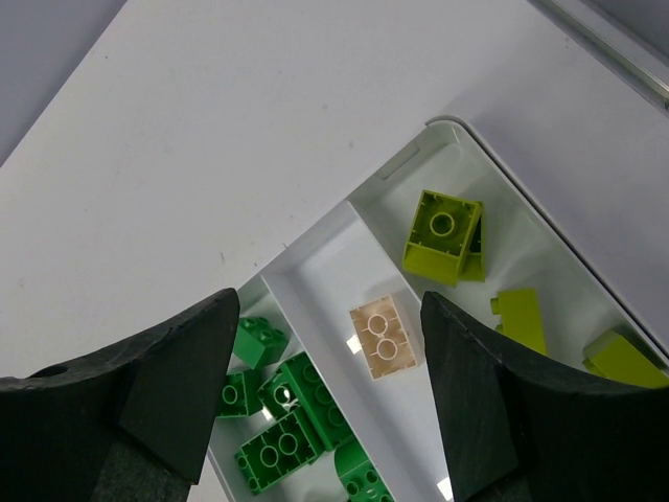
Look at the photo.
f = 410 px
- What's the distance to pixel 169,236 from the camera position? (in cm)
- Roughly 36.8 cm.
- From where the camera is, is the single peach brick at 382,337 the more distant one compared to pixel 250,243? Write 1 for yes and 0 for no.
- 0
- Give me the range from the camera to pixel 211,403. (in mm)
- Roughly 122 mm.
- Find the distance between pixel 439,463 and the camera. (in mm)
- Roughly 259 mm.
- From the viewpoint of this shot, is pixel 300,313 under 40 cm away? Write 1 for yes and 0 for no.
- 1
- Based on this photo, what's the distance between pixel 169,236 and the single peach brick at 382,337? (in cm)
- Roughly 22.1 cm.
